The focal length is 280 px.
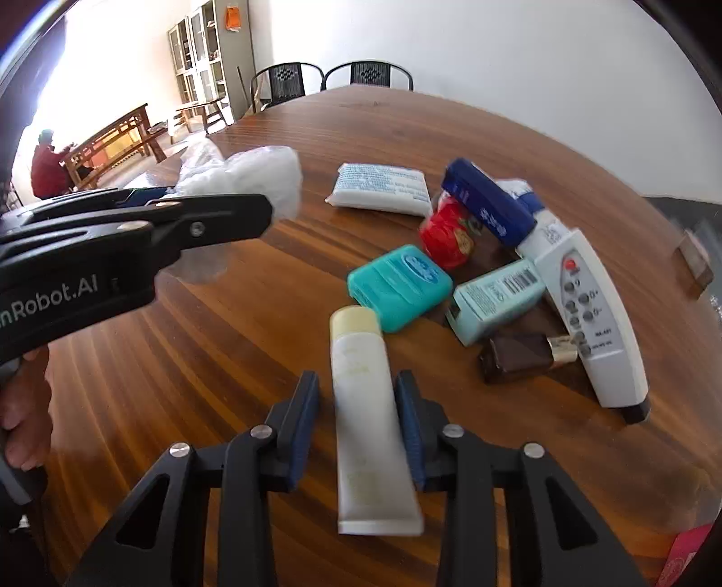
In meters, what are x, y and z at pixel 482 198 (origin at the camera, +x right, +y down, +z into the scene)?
(0.075, -0.064, 0.142)

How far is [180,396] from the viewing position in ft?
0.387

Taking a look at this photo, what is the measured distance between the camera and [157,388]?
12.0 cm

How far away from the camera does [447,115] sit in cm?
38.3

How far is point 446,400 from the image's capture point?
4.68 inches

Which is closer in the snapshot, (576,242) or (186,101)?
(576,242)

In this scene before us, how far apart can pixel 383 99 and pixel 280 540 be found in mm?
627

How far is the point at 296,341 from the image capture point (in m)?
0.138

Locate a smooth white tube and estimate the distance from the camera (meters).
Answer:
(367,420), 0.092 meters

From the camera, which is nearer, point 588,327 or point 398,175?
point 588,327

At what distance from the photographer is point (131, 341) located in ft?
0.445

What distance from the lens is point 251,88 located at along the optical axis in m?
1.955

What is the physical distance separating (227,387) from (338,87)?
0.714m

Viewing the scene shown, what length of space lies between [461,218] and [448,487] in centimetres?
14.8

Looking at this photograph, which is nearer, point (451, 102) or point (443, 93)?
point (451, 102)

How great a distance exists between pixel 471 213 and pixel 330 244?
0.313 feet

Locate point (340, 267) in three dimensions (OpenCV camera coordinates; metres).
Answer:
(-0.009, -0.025, 0.166)

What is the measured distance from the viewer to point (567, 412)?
109 millimetres
